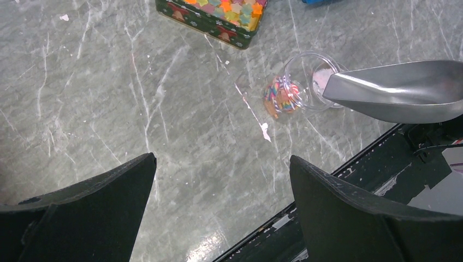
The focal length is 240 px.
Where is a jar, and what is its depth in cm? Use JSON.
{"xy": [293, 92], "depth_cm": 39.2}
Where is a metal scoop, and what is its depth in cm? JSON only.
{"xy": [405, 93], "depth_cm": 27.0}
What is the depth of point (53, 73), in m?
0.344
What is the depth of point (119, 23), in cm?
37.5
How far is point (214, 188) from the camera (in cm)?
36.3
